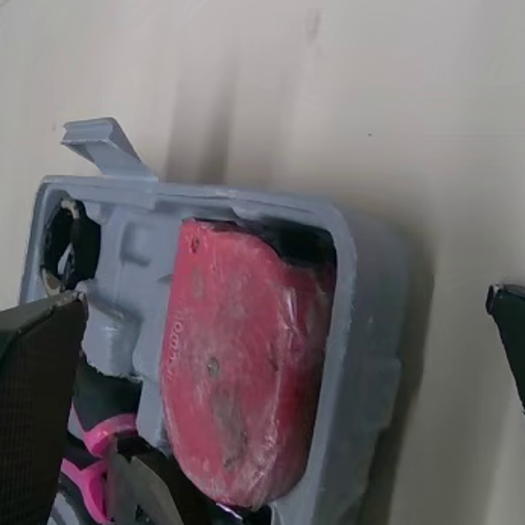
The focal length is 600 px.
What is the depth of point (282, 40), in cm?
15.7
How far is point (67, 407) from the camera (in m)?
0.090
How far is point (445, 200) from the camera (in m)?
0.108
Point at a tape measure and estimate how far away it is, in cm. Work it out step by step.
Pixel: (238, 370)
Endpoints: (220, 501), (260, 239)
Apparent span = sqrt((260 - 220)^2 + (501 - 239)^2) = 265 px
Real span ≈ 5.4 cm
Distance from the camera = focal length * real span / apparent span = 600 * 5.4 / 265 = 12.2 cm
